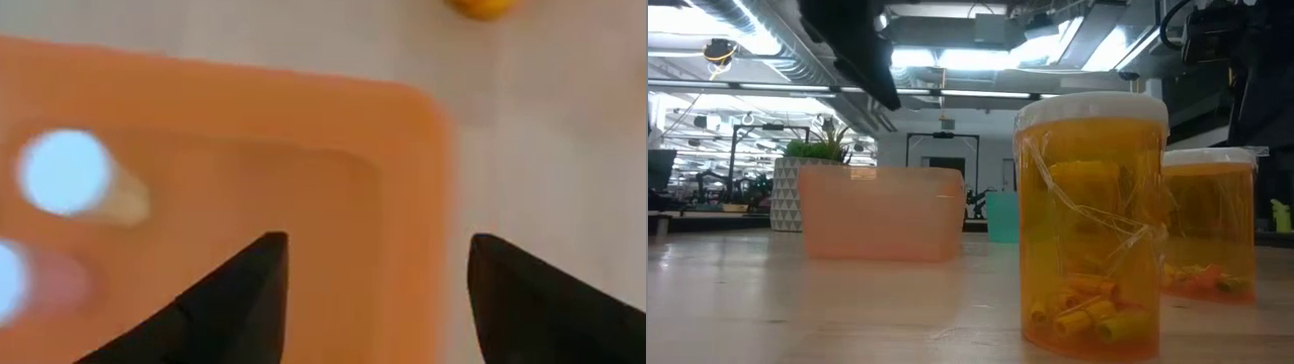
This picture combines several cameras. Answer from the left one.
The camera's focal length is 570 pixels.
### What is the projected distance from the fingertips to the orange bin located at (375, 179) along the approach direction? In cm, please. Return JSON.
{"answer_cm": 13.4}

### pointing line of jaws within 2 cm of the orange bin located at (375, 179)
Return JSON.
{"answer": false}

